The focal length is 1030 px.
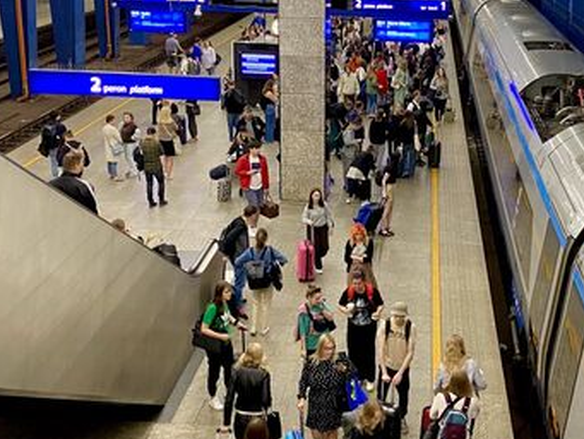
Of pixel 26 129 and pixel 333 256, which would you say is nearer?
pixel 333 256

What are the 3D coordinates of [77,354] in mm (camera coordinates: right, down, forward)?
(-1469, 927, 7320)

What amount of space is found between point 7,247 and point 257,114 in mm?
12620

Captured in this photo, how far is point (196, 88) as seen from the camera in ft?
45.9

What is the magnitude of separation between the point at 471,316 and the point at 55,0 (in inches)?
749

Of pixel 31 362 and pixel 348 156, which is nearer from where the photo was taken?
pixel 31 362

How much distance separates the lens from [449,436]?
6.85 m

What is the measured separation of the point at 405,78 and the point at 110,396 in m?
14.4

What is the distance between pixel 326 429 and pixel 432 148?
10.7 m

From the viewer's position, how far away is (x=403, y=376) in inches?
326

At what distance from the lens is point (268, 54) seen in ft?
59.6

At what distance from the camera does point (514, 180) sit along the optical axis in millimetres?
11358

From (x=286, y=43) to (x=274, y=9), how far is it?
2936 mm

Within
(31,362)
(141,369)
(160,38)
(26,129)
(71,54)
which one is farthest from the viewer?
(160,38)

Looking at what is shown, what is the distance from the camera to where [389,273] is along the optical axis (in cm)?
1262

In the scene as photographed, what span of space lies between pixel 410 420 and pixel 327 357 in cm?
182

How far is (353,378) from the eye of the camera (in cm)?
760

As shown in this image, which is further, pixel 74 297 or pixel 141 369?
pixel 141 369

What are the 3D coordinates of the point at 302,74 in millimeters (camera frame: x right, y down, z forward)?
(158, -2199, 15628)

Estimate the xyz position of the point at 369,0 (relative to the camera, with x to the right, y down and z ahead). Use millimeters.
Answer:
(1481, -4207, 19666)

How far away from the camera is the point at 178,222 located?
1487 cm

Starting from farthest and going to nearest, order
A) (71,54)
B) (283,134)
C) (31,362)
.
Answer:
(71,54), (283,134), (31,362)

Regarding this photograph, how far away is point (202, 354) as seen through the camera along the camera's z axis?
1095cm
